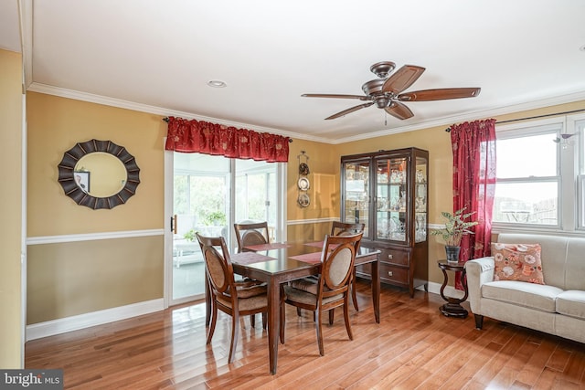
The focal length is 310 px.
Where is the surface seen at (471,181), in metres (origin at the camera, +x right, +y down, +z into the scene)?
(2.21, -0.17, 3.81)

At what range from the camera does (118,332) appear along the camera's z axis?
3062 millimetres

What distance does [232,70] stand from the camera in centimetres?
263

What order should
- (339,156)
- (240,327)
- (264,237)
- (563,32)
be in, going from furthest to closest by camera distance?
(339,156)
(264,237)
(240,327)
(563,32)

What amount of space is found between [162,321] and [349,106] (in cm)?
319

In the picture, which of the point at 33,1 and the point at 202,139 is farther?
the point at 202,139

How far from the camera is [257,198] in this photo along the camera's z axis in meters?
4.76

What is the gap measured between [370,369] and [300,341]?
0.70 meters

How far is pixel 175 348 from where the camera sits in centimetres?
271

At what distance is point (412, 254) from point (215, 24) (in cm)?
349

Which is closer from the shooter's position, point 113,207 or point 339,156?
point 113,207

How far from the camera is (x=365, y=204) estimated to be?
470 centimetres

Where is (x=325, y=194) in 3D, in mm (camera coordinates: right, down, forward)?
(611, -17, 5652)

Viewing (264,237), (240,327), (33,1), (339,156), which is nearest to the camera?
(33,1)

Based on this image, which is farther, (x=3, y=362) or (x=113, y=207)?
(x=113, y=207)

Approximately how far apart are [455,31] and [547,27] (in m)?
0.57

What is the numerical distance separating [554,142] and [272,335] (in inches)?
141

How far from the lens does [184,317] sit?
3.44 metres

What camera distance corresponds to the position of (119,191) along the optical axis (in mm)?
3379

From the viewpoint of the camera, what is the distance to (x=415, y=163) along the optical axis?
414 centimetres

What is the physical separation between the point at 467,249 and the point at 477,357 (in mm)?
1515

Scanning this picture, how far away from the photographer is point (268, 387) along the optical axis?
2.16m

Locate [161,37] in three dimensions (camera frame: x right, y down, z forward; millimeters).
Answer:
(-887, -1064, 2088)
